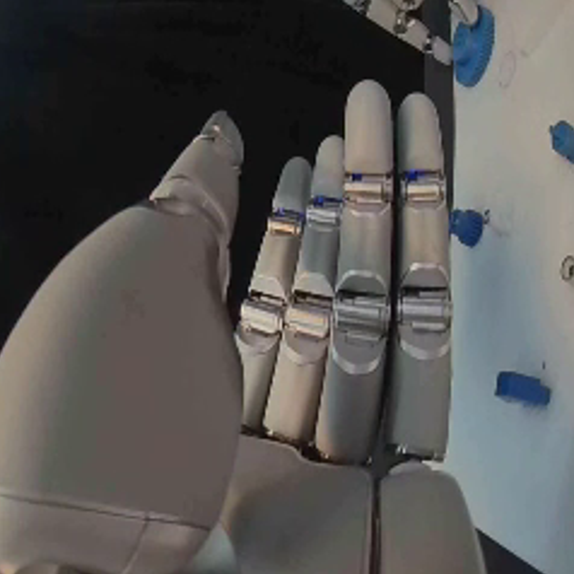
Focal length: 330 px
Seen from the camera, the surface at 312,109 lies at a depth of 612 mm.
The surface at 285,22 lies at roughly 633 mm from the camera.
In this image, the depth of the surface at 63,119 is roughly 585 mm.
